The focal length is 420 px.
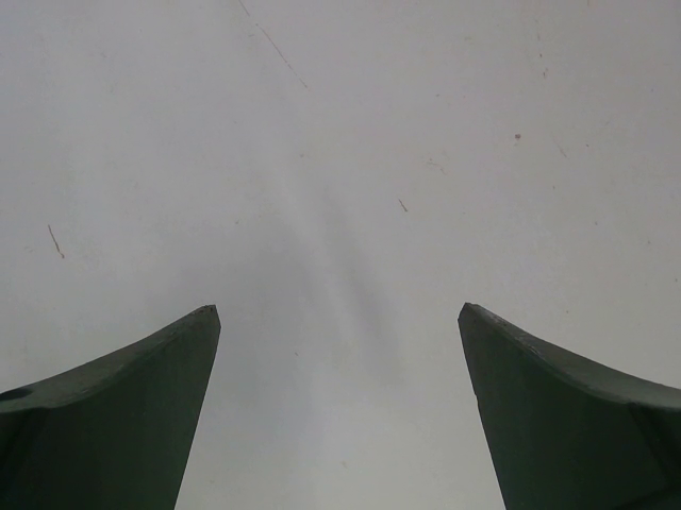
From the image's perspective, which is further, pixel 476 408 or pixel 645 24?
pixel 645 24

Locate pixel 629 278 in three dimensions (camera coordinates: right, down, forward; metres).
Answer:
(0.217, 0.016, 0.313)

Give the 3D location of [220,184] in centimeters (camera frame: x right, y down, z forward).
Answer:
(-8.9, -5.4, 30.0)

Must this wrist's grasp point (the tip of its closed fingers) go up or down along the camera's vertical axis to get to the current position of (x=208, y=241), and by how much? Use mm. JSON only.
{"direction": "up", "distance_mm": 30}

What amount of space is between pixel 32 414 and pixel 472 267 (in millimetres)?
281

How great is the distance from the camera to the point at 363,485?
27.7 cm

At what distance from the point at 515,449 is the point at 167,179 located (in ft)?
0.916

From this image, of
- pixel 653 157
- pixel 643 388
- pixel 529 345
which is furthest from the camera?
pixel 653 157

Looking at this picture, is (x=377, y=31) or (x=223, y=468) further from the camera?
(x=377, y=31)

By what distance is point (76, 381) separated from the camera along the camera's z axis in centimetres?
8.3

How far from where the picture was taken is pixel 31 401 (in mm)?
70

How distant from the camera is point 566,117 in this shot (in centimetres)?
32.8

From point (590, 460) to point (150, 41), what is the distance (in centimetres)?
36.6

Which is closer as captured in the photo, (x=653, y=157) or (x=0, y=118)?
(x=0, y=118)

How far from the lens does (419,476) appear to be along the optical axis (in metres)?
0.281

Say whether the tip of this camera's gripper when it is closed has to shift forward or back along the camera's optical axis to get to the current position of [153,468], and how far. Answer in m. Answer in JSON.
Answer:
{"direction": "back", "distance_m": 0.050}

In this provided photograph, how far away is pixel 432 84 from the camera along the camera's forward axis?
0.324 m

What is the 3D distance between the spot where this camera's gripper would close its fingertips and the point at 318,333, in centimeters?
14.5

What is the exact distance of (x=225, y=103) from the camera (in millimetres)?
310

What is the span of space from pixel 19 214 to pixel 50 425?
0.288 meters

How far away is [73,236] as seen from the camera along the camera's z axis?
287 mm

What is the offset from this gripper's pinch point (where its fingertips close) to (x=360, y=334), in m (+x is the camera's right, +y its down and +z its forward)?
(0.013, 0.035, 0.142)

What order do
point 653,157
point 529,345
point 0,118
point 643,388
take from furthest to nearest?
point 653,157 > point 0,118 > point 529,345 > point 643,388

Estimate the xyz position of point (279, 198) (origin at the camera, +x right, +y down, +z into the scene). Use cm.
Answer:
(-4.7, -4.4, 30.2)

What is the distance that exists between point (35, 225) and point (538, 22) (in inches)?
16.35

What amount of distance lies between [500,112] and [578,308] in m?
0.162

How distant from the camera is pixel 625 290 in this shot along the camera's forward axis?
12.24 inches
